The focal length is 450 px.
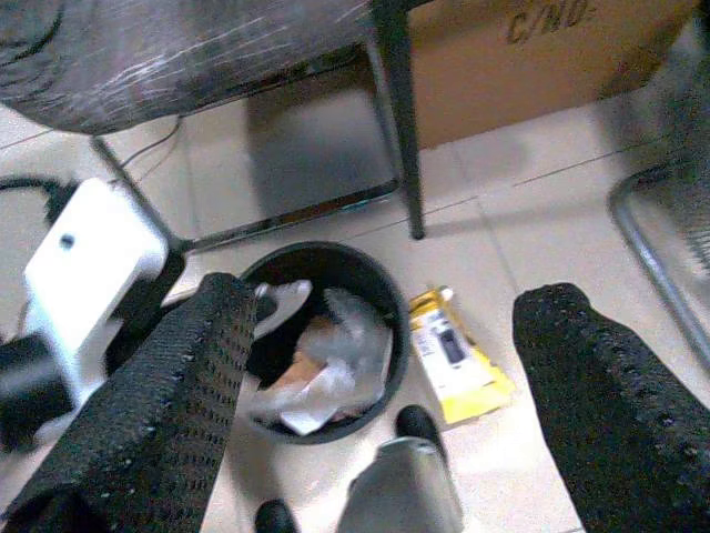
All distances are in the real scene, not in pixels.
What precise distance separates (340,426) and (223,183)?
2.014 ft

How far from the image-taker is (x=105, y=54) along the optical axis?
1.855ft

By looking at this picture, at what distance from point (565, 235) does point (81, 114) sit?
0.772 meters

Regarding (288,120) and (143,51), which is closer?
(143,51)

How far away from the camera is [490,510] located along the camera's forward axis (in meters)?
0.665

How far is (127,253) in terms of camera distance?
0.150 meters

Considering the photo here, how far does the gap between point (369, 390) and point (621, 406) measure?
64.2 cm

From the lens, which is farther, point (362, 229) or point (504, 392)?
point (362, 229)

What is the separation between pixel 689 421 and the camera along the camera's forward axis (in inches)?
2.29

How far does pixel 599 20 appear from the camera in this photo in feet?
2.270

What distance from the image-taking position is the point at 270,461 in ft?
2.451

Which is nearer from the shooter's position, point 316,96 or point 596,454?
point 596,454

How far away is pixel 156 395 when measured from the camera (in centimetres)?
6.2

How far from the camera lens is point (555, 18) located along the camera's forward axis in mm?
668

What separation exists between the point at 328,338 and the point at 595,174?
578 mm

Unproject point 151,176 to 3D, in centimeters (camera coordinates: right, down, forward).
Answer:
(-45.4, -18.4, 100.2)

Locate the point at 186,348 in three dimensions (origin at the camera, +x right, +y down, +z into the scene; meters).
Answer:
(-0.026, 0.014, 0.070)
